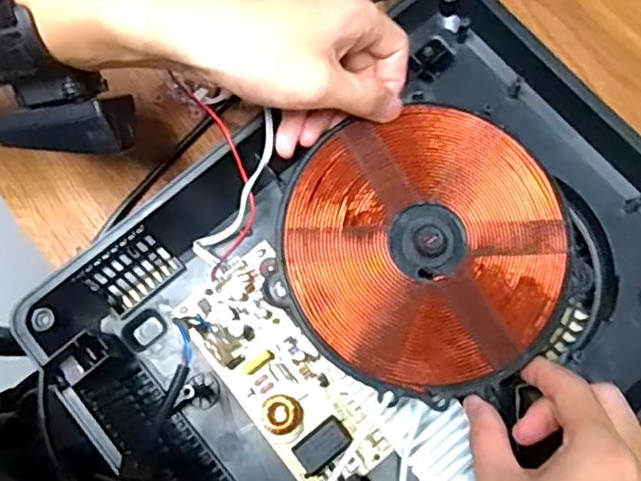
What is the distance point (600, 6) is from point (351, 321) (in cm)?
30.1

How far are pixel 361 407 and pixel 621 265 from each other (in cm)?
17.8

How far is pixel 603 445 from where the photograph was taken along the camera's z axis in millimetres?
256

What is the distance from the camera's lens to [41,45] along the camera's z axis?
0.292 metres

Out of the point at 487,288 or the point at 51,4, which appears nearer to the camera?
the point at 51,4

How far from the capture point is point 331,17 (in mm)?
297

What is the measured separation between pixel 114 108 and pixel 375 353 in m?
0.187

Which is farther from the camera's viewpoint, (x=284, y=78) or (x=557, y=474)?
(x=284, y=78)

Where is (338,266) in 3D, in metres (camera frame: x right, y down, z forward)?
(0.010, 0.014, 0.331)

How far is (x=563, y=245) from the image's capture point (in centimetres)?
33.4

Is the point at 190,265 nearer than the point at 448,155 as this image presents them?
No

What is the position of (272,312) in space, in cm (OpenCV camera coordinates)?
(-2.9, 4.4, 37.8)

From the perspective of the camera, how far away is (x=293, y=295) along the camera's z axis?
1.071 ft

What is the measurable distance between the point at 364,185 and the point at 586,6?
0.241 m

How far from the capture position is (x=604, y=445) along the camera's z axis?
10.07 inches

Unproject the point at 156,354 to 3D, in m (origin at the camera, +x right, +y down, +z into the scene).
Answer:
(-0.099, 0.069, 0.383)

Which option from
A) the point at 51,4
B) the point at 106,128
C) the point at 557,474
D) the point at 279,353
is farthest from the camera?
the point at 279,353

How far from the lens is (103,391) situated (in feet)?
1.173

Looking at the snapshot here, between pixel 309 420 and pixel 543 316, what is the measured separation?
0.472 feet

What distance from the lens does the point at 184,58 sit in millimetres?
288

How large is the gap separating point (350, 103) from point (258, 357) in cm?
16.0

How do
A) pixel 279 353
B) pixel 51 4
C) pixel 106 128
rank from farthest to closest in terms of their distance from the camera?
1. pixel 279 353
2. pixel 106 128
3. pixel 51 4

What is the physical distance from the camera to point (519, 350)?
1.055ft
